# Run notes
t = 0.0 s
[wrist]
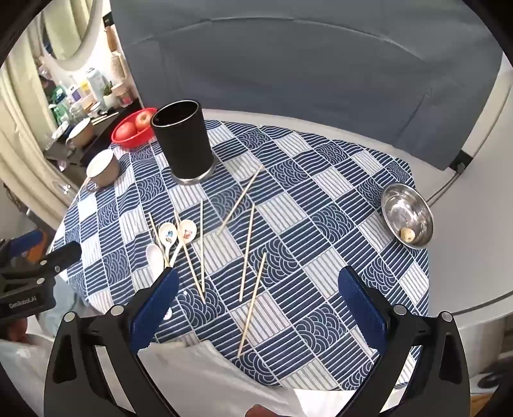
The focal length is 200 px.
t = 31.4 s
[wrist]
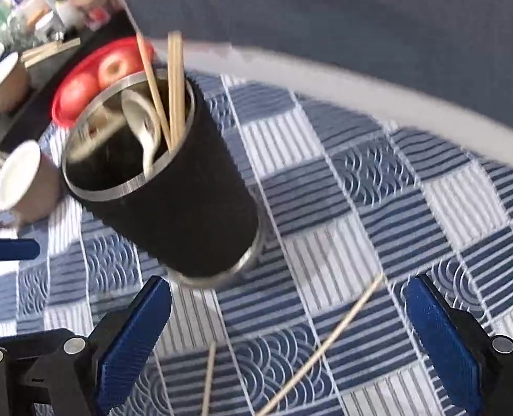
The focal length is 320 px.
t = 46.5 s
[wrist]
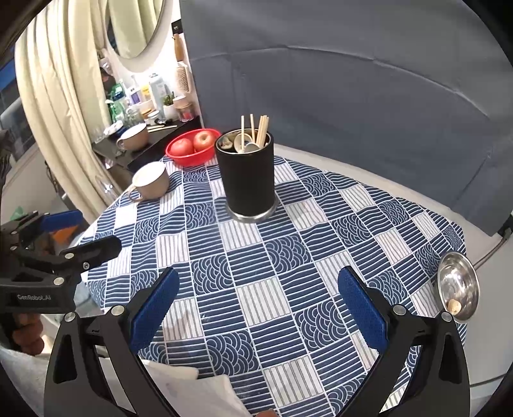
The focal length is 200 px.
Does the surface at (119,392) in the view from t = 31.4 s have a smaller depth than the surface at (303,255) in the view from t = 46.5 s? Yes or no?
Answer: yes
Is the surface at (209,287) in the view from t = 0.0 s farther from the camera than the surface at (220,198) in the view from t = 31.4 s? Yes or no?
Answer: yes
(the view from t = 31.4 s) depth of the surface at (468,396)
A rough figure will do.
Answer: 6cm
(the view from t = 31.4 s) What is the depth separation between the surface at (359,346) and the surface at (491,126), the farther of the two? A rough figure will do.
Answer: 5cm
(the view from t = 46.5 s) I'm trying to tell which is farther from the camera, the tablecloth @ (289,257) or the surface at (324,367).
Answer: the tablecloth @ (289,257)
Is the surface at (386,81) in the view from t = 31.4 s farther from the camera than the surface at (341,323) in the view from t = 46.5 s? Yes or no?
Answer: yes
